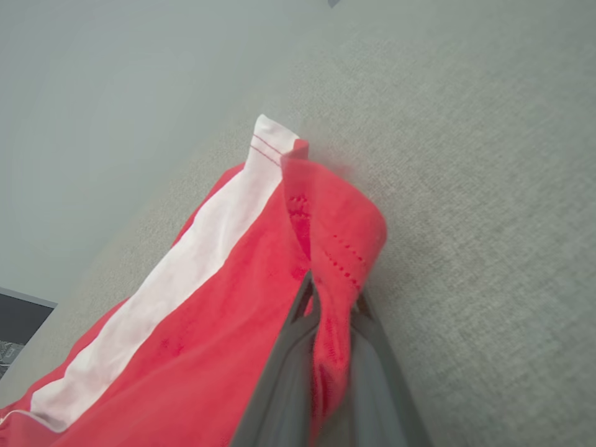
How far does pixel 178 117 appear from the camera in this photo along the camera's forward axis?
0.612m

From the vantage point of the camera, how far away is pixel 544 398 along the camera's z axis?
0.060 m

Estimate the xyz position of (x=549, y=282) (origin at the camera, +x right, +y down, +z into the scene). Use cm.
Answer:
(6.3, 1.5, 6.9)

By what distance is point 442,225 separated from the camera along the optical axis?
9.6 cm

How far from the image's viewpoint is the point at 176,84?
1.895 ft

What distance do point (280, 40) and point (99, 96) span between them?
12.88 inches

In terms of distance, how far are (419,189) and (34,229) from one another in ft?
2.750

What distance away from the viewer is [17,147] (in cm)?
58.5

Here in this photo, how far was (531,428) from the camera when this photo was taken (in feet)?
0.191

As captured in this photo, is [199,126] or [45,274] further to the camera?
[45,274]

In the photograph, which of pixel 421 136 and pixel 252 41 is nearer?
pixel 421 136

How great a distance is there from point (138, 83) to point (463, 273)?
63.1 cm

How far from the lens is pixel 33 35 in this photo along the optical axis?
0.496 m

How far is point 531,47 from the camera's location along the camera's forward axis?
4.21 inches

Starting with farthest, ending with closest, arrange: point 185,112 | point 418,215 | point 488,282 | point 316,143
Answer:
point 185,112 → point 316,143 → point 418,215 → point 488,282

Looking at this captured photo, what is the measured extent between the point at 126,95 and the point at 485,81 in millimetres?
610

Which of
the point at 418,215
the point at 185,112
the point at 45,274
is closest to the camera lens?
the point at 418,215

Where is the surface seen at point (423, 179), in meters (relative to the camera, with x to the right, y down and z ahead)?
(0.046, -0.016, 0.110)

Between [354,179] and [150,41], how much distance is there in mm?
548

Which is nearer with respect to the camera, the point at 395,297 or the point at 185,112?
the point at 395,297

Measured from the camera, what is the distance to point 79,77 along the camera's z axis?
54.3cm

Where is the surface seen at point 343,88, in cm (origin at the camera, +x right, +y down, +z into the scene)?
(2.6, -7.7, 18.0)
